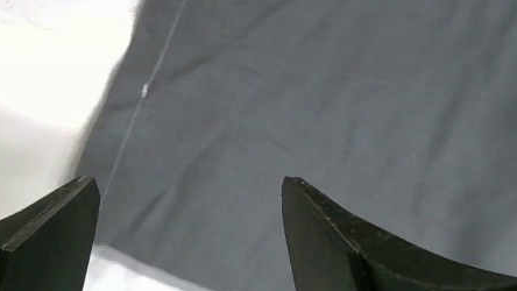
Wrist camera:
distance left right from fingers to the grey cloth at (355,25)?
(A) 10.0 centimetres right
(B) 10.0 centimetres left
(A) 10.0 centimetres right
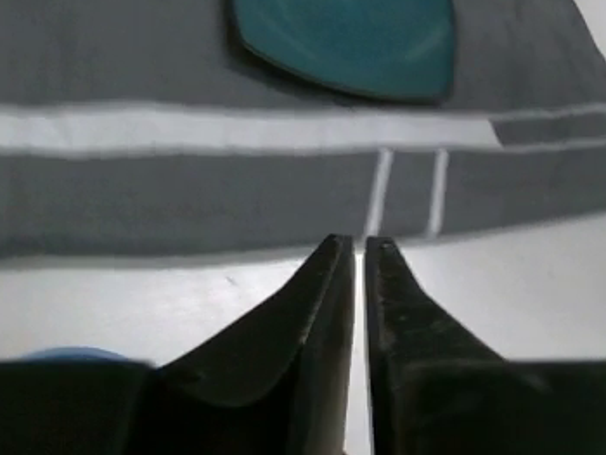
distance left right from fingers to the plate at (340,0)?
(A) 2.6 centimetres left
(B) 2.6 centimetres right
(A) 2.6 centimetres left
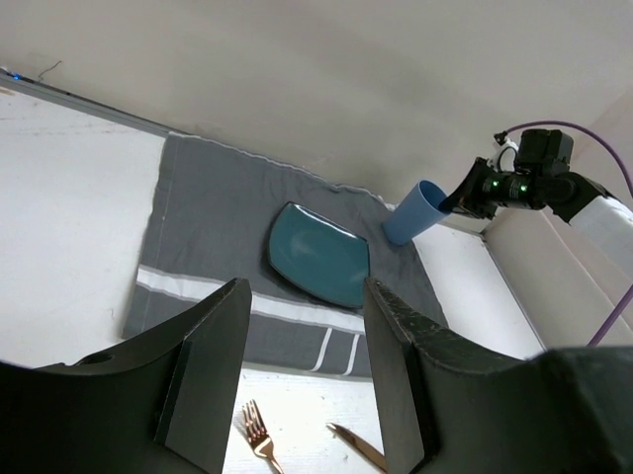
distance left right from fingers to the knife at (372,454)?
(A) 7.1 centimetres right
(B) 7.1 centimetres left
(A) 7.1 centimetres right
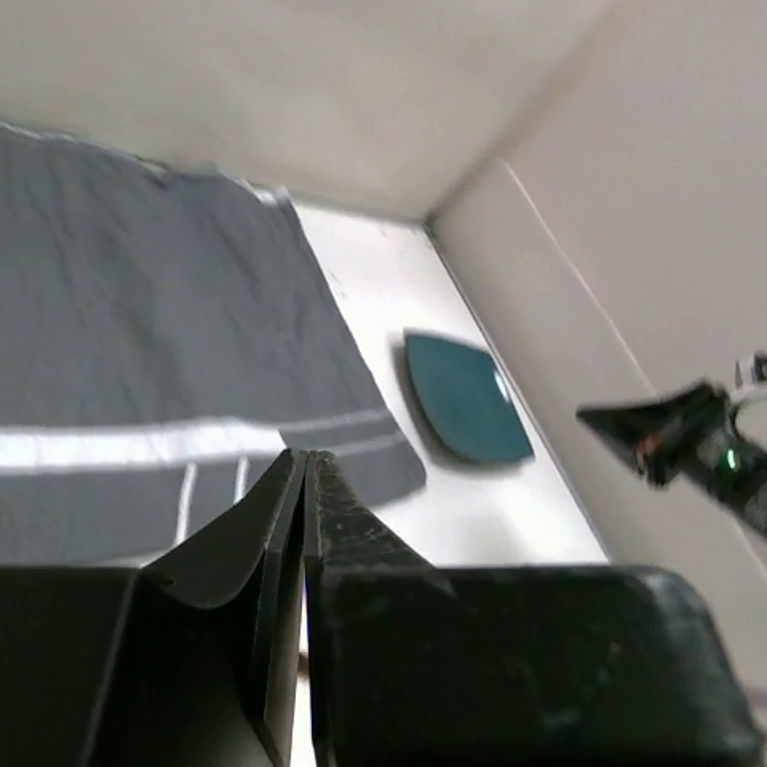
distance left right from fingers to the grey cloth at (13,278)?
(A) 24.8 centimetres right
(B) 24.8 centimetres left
(B) 24.8 centimetres left
